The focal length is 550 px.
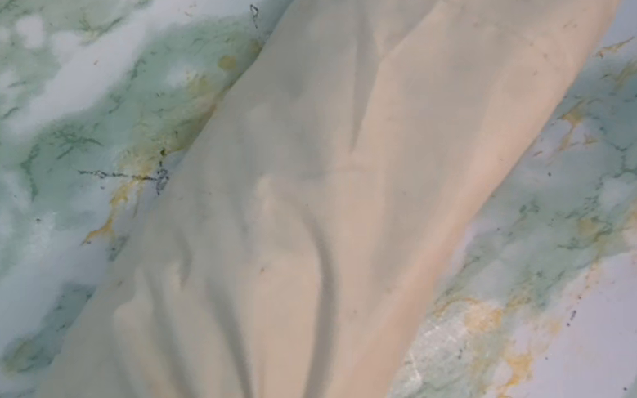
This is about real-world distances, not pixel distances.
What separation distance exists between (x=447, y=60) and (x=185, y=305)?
2.94 inches

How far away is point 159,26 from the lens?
154 millimetres

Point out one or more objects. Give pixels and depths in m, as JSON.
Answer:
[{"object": "beige sleeve", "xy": [347, 194], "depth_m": 0.112}]

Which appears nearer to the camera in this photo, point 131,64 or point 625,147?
point 131,64

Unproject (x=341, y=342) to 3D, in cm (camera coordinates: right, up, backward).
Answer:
(0.4, -2.5, -10.4)

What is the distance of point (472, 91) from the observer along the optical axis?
12.6 cm

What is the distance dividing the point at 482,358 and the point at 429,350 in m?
0.02

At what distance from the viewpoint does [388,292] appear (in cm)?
11.1

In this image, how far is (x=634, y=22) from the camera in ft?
0.74

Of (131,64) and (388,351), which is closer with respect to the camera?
(388,351)

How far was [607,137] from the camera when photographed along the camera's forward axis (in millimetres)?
220

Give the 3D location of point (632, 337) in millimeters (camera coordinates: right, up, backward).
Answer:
(112, -48, -223)

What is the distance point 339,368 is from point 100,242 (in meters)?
0.08

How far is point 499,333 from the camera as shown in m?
0.20

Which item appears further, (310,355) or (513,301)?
(513,301)

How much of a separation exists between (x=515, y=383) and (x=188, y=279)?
0.469ft

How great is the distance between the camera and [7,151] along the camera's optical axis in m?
0.14

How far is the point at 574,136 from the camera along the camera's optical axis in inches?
8.41
